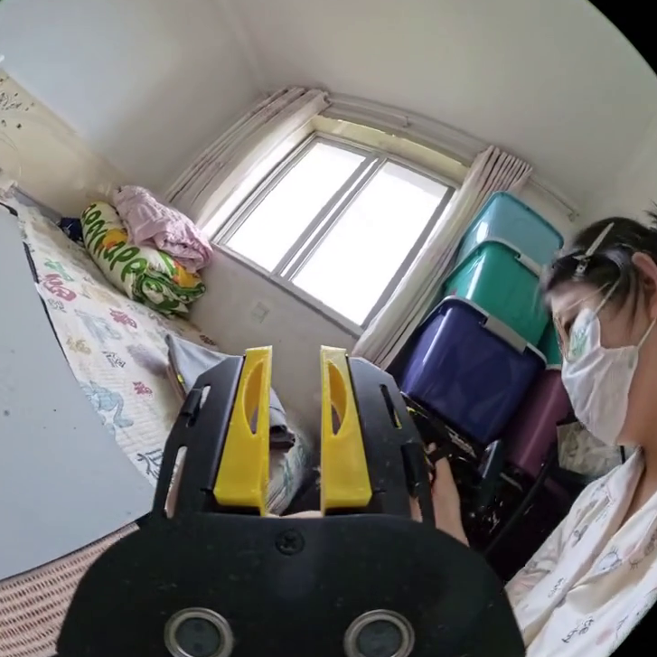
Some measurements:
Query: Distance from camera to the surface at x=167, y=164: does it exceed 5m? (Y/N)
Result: N.
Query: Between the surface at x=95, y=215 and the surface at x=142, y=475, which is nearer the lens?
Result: The surface at x=142, y=475.
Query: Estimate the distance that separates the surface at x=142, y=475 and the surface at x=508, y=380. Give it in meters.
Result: About 1.15m.
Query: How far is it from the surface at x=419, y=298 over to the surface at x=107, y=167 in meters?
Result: About 3.02m.
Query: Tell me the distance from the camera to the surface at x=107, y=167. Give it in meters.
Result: About 1.58m.
